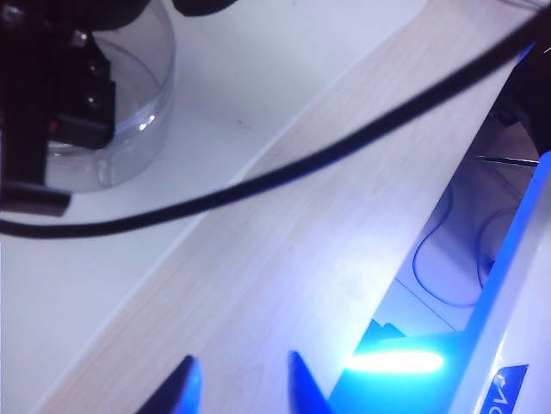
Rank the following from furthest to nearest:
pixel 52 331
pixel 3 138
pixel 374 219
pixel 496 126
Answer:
pixel 496 126 → pixel 374 219 → pixel 52 331 → pixel 3 138

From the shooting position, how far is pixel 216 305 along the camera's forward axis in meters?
0.281

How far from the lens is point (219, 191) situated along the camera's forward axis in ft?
0.795

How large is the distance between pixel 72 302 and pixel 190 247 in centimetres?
9.6

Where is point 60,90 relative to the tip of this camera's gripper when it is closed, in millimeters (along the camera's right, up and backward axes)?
(-58, 73, -23)

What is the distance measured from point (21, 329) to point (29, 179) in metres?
0.126

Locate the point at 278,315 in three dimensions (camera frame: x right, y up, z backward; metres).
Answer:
(-0.003, -0.081, -0.295)

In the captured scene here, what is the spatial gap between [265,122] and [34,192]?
0.179 meters

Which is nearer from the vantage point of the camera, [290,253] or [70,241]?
[70,241]

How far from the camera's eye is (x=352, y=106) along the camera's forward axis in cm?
37.1

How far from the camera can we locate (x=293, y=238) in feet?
1.032

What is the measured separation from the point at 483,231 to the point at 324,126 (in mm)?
1217

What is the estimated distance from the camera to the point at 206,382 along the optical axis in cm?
26.6

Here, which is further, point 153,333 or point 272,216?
point 272,216

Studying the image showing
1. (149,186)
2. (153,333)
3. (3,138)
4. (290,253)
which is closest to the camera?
(3,138)

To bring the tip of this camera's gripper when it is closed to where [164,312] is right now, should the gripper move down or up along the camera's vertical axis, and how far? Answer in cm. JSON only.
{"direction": "down", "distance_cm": 3.4}

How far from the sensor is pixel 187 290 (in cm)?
27.7

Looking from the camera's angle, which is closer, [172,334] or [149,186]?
[149,186]

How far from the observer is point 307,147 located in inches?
13.43

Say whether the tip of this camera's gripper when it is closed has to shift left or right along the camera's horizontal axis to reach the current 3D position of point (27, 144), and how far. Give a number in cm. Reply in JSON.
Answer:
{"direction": "left", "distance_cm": 5.8}

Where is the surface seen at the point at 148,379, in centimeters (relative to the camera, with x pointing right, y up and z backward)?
(-8.7, -11.1, -25.5)

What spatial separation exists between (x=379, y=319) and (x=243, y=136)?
3.314ft

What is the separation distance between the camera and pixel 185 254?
283 mm

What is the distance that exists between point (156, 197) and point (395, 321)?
1072 millimetres

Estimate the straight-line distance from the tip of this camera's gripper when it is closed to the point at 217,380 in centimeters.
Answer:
19.5

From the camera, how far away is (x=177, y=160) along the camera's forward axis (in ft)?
0.777

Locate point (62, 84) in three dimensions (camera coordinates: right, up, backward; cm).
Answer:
(-6.7, 3.7, -11.9)
